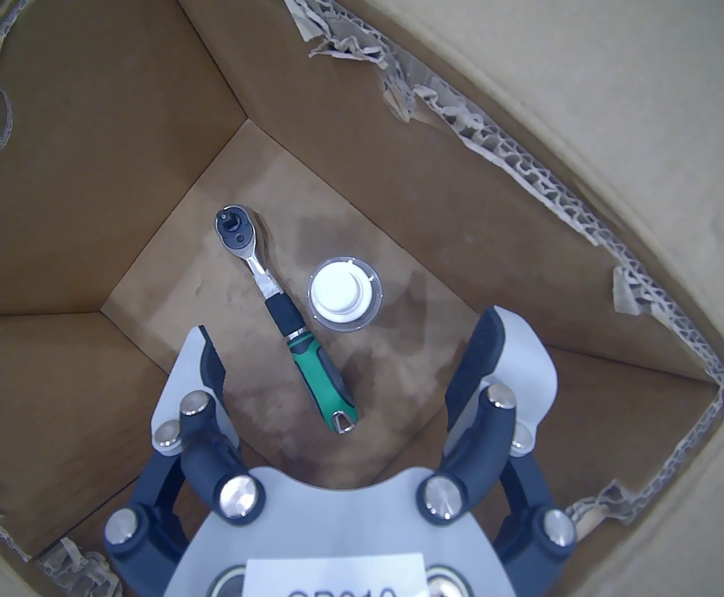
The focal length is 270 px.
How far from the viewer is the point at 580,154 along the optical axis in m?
0.074

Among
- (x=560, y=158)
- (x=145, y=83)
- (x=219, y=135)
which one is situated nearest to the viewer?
(x=560, y=158)

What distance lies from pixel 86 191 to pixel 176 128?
0.245 feet

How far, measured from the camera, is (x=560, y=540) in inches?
2.48

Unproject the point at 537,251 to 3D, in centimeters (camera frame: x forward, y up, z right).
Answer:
(10.7, 1.8, 7.2)

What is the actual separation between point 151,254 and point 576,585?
1.093 feet

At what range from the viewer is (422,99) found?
0.084m

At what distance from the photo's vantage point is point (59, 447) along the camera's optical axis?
0.453 feet

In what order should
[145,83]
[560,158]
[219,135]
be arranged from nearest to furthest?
[560,158], [145,83], [219,135]

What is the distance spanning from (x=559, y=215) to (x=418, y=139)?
0.056 metres

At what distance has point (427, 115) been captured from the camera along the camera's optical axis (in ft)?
0.289

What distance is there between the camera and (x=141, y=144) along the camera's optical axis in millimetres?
181

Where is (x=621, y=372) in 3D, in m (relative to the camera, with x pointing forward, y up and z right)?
(0.121, -0.035, 0.123)

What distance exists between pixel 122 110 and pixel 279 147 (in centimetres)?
11.1

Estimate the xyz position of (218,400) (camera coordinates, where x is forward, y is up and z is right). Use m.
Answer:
(0.089, -0.034, -0.045)

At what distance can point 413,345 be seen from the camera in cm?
23.3

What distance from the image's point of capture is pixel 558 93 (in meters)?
0.072

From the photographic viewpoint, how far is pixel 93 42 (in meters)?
0.118

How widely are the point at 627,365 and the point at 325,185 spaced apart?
0.229 m

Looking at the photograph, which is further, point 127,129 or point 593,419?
point 127,129

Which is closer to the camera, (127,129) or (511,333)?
(511,333)

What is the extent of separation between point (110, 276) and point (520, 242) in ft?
1.004

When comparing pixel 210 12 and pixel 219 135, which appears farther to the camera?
pixel 219 135
